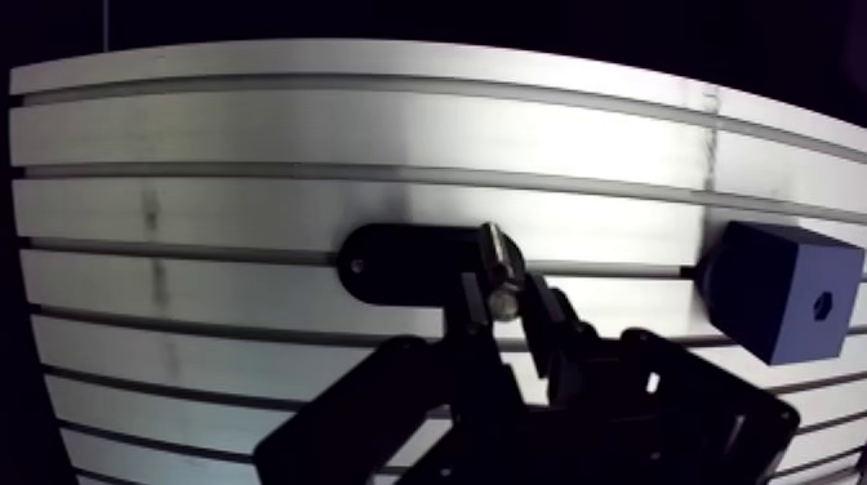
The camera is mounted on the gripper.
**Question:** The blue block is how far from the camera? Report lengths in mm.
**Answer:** 223mm

